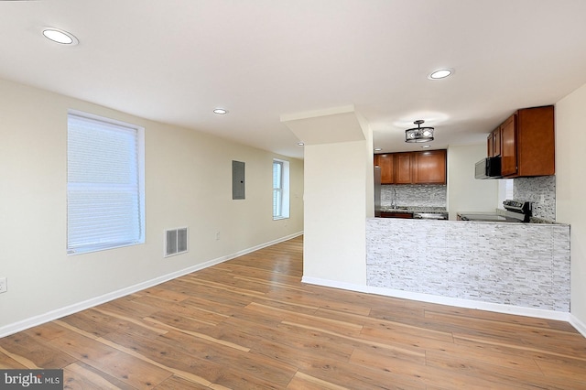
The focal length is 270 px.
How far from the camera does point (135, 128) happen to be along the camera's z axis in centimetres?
358

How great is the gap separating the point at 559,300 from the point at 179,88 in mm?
4337

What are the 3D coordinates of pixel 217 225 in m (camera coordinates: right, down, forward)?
(-1.36, 0.55, 4.85)

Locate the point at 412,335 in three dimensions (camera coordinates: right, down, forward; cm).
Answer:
(108, 127, 244)

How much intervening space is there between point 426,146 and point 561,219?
305 centimetres

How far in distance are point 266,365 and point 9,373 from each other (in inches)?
71.2

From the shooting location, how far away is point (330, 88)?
252cm

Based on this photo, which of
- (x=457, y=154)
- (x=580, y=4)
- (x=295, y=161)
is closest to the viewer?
(x=580, y=4)

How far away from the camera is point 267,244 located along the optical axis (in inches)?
252

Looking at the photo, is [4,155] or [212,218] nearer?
[4,155]

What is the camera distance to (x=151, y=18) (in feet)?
5.01

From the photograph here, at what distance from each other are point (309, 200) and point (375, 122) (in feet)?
4.68

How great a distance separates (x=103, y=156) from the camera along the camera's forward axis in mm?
3238

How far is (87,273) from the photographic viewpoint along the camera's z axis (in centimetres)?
297

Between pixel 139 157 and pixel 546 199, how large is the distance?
507 cm

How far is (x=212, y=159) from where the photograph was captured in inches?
186

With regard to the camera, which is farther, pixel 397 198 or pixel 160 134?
pixel 397 198

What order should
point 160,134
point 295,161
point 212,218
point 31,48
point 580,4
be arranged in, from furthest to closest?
point 295,161
point 212,218
point 160,134
point 31,48
point 580,4

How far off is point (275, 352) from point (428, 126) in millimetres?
3593

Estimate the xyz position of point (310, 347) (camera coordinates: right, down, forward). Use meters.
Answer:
(0.15, 1.27, 2.24)

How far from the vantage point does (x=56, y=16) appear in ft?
4.96

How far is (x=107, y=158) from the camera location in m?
3.28

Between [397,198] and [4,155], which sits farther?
[397,198]
